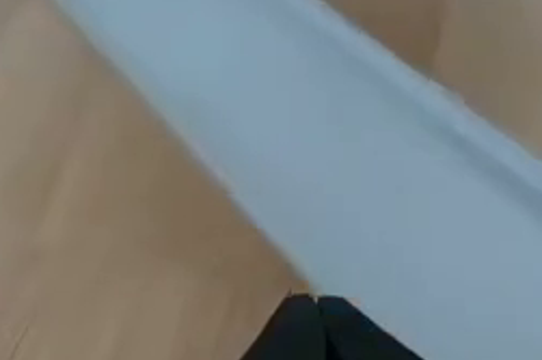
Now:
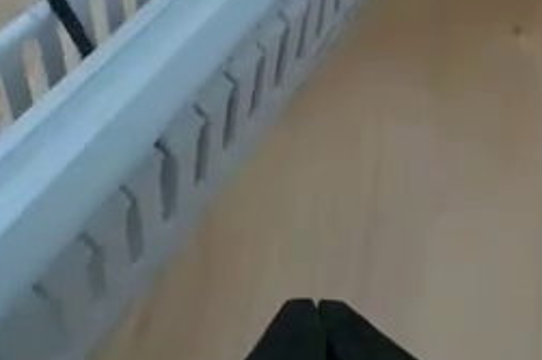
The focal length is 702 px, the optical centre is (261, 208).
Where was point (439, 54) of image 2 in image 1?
out of view
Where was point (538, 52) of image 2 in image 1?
out of view
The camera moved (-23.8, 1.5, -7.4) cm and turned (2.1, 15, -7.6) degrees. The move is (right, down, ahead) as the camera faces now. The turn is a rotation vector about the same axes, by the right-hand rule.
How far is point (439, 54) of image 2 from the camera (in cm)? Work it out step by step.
In image 1: out of view, so can't triangulate
Depth: about 24.5 cm
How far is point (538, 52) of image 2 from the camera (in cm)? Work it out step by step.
In image 1: out of view, so can't triangulate
Depth: about 25.1 cm
